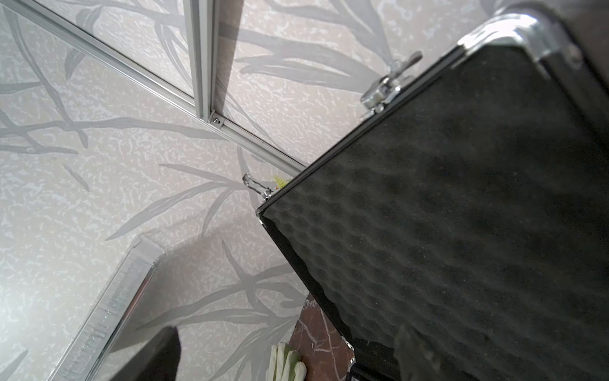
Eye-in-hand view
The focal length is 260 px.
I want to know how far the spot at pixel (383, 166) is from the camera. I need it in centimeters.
Its depth is about 15.7 cm.
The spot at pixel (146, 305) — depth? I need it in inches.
Around 22.2 in.
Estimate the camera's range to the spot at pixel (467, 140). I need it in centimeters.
Maybe 12.0 cm.
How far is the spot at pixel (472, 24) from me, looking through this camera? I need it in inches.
The camera is 8.7 in from the spot at pixel (472, 24).
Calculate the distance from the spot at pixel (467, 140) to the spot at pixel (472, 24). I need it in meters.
Somewhere around 0.159 m.
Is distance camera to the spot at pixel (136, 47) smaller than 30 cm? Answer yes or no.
No
